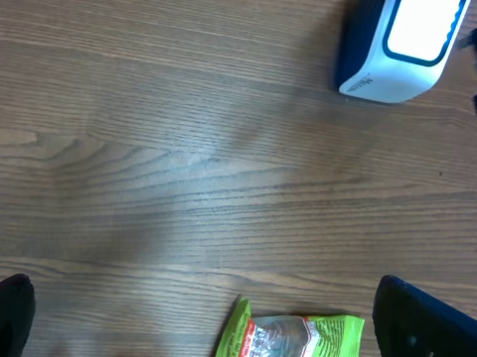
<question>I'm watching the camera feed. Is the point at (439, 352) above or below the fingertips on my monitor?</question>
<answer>below</answer>
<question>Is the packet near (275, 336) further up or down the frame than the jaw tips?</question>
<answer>down</answer>
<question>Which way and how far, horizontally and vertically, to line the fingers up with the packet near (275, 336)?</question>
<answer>right 86 millimetres, then down 246 millimetres</answer>
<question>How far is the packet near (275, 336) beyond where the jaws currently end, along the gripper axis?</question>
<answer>about 176 millimetres</answer>
